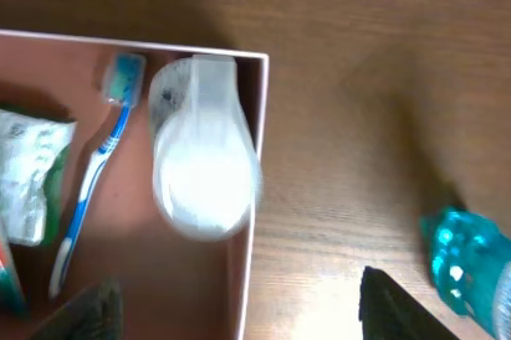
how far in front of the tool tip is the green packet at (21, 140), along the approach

About 6.2 inches.

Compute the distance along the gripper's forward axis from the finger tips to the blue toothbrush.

About 7.7 inches.

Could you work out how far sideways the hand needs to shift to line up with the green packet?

Left 5.1 inches.

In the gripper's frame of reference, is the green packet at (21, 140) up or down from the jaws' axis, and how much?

Down 1.2 inches.

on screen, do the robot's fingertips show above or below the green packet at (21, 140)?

Below.

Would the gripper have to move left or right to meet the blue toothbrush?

Left.

